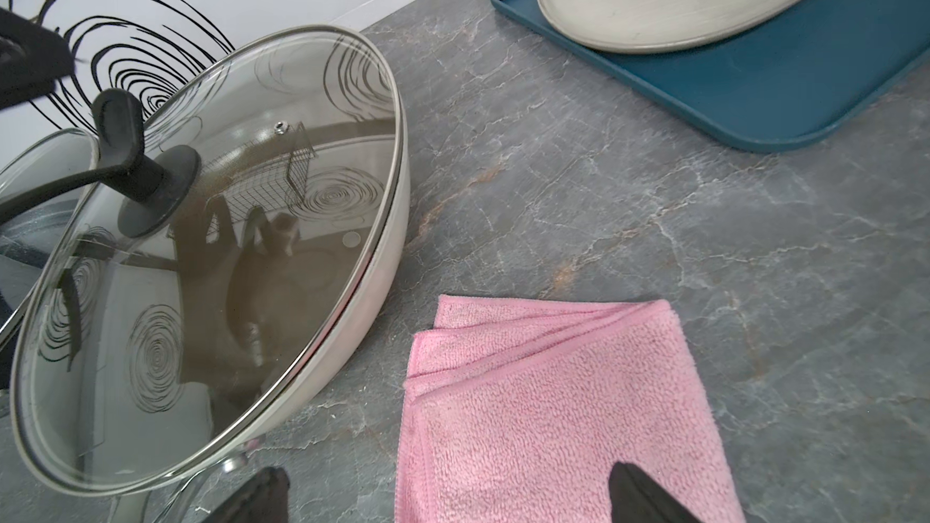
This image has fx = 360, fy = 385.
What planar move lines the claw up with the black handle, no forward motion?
Left: 181 mm, up: 68 mm.
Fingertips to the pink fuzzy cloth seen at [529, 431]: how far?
103 mm.
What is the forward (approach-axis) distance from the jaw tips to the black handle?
143 mm.
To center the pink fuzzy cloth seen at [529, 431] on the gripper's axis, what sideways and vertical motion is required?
Right: 41 mm, down: 62 mm.
